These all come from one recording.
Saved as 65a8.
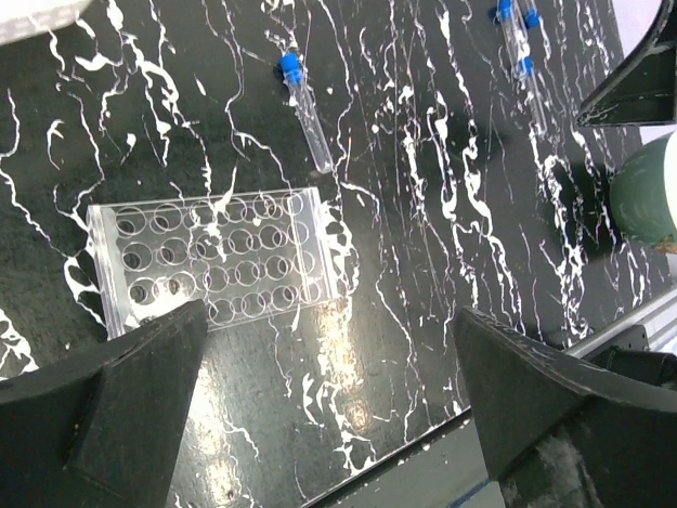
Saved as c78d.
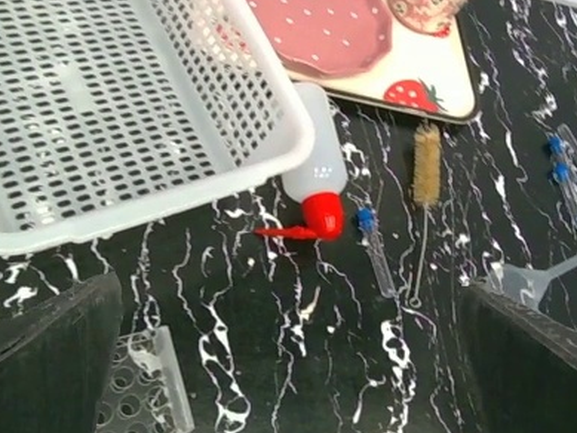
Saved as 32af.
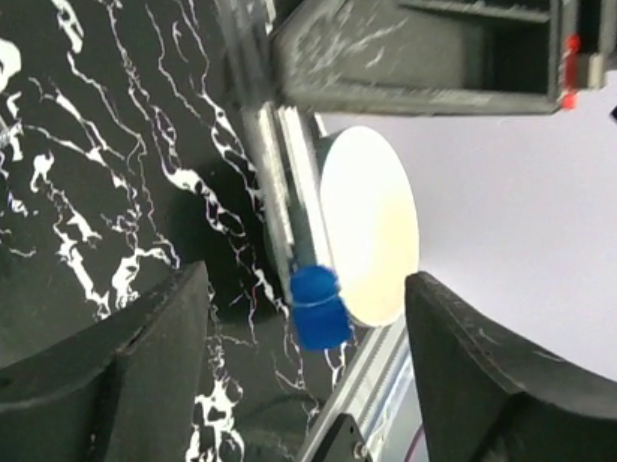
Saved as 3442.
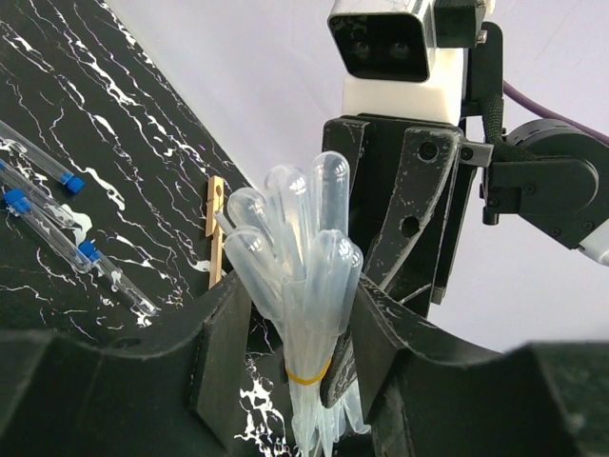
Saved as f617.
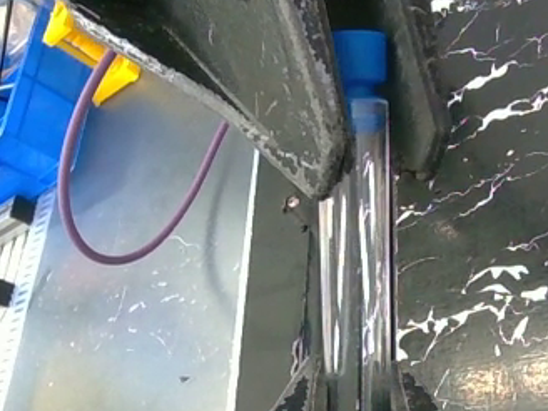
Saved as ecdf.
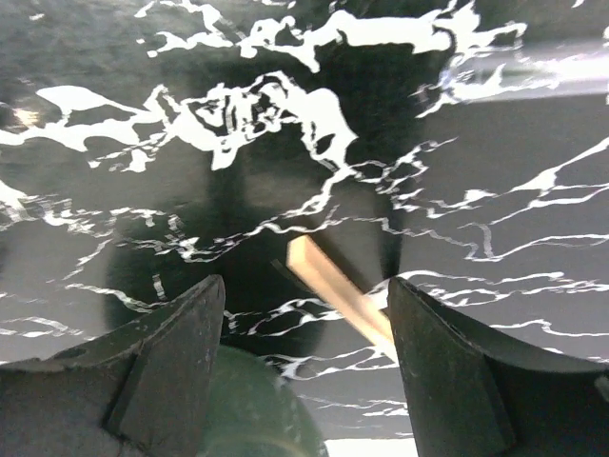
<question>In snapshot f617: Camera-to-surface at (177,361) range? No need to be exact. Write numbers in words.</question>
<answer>Fifty centimetres.</answer>
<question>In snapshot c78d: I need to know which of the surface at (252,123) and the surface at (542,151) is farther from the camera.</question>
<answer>The surface at (542,151).</answer>
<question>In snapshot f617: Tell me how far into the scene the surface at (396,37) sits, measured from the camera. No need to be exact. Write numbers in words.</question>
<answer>Twelve centimetres.</answer>
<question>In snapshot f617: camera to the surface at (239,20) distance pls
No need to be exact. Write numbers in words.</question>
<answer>Twelve centimetres.</answer>
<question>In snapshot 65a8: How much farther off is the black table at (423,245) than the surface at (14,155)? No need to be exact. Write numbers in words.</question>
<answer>Fifteen centimetres.</answer>
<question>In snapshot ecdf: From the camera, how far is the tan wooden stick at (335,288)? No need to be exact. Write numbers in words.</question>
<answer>Fourteen centimetres.</answer>
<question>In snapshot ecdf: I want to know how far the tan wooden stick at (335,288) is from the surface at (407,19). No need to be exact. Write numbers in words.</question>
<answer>Nine centimetres.</answer>
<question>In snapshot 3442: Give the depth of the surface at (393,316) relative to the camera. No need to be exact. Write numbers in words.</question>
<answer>Ten centimetres.</answer>
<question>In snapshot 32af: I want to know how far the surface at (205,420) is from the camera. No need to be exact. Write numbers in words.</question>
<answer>Thirty-nine centimetres.</answer>
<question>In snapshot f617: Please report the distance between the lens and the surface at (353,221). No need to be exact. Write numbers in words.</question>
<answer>Twelve centimetres.</answer>
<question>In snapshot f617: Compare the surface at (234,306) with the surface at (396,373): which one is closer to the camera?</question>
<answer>The surface at (396,373).</answer>
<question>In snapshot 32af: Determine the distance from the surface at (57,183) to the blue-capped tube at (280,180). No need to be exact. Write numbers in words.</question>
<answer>Twenty-three centimetres.</answer>
